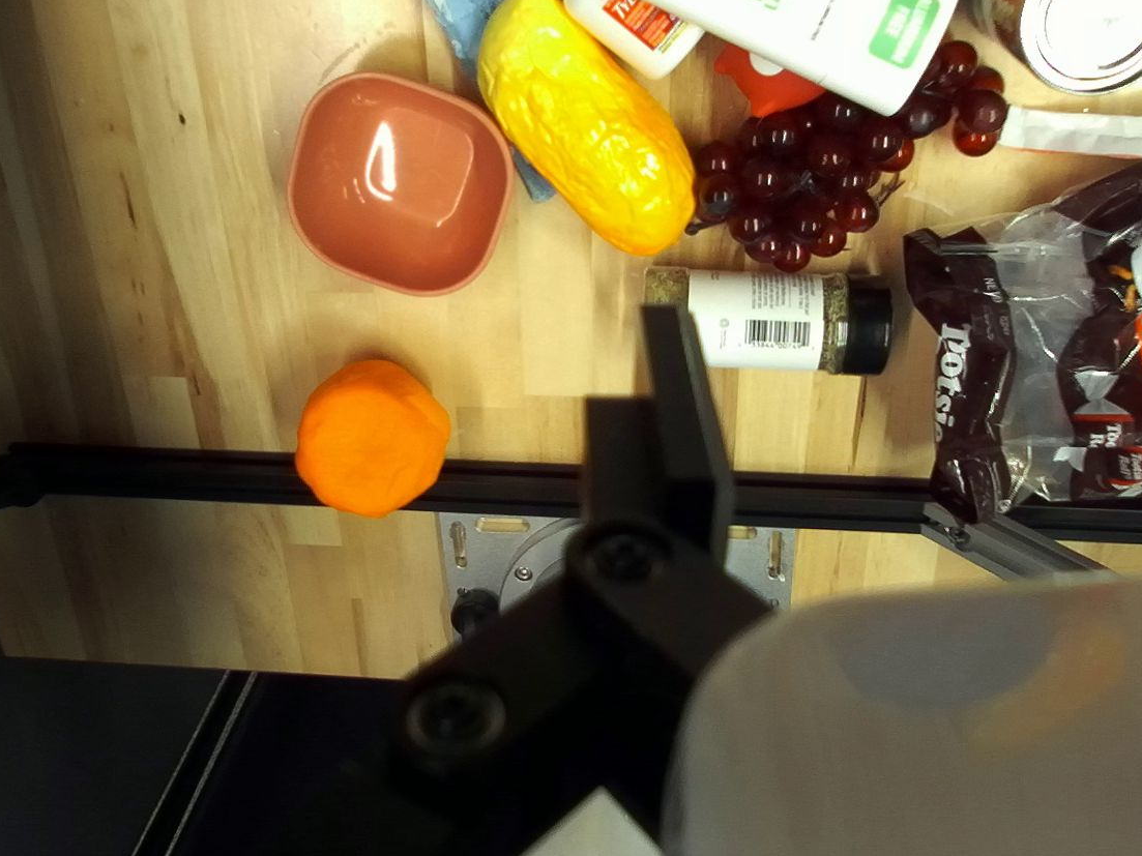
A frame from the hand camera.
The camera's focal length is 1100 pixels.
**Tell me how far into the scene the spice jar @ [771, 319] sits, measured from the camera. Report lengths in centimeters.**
46.8 centimeters.

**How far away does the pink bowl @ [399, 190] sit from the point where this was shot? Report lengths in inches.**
19.5 inches.

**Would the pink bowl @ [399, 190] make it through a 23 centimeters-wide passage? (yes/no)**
Yes.

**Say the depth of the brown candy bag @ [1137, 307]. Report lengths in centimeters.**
43.9 centimeters.

